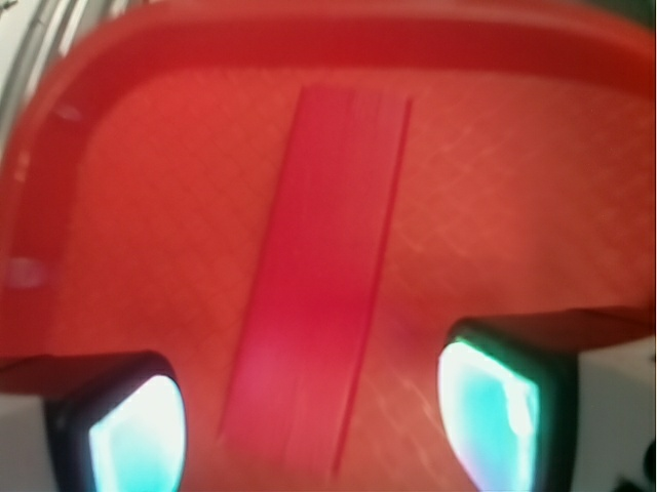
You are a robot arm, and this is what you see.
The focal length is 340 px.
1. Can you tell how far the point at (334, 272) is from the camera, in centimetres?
10.0
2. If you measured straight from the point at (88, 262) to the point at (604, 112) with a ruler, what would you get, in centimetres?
17.2
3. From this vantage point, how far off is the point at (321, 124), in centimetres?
10.6
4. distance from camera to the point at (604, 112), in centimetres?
9.3
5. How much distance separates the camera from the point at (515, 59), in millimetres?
96
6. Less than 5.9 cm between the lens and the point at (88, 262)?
nope
